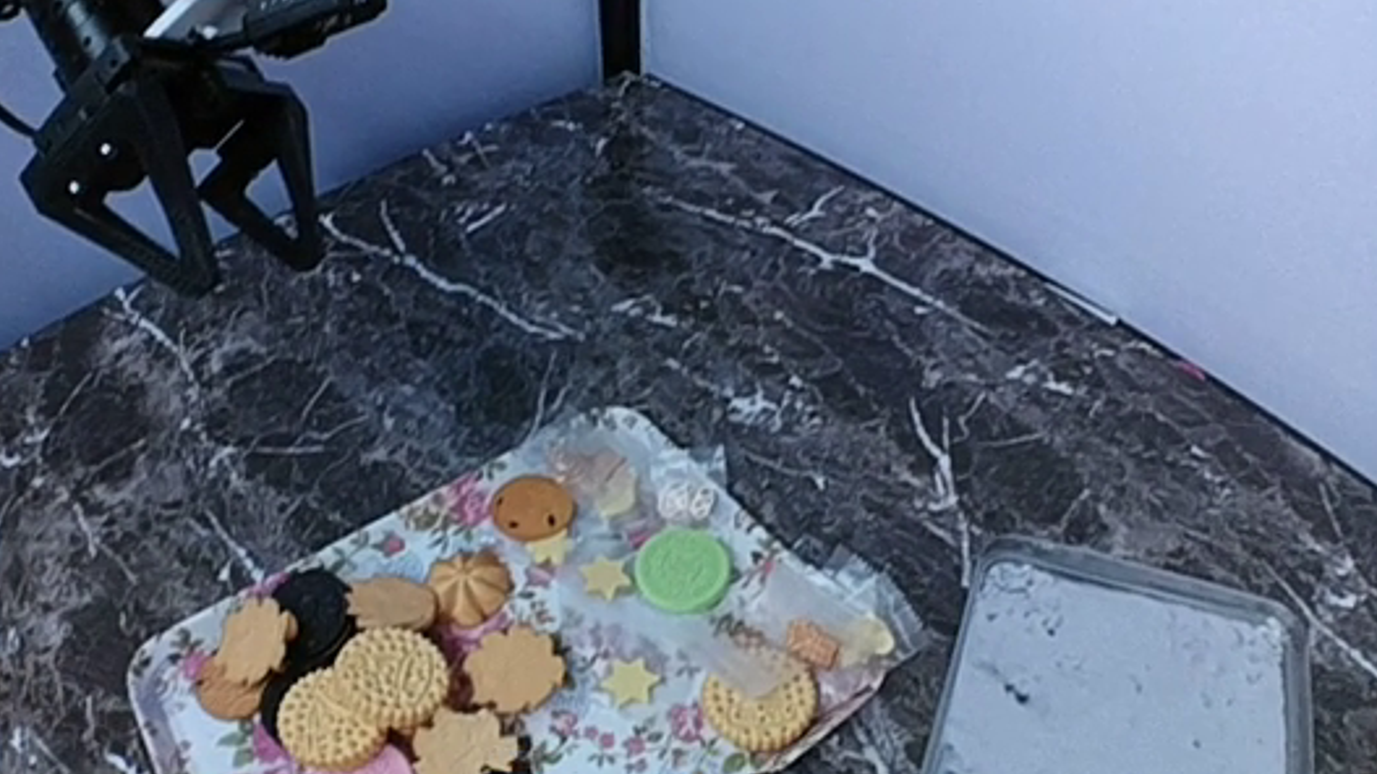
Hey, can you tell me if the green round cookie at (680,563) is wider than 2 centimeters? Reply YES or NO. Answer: YES
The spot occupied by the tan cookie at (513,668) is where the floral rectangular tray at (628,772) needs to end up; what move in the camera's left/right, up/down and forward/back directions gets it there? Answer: Left 4.9 centimeters; up 3.8 centimeters; forward 2.2 centimeters
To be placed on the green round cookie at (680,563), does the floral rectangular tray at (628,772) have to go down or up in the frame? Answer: Up
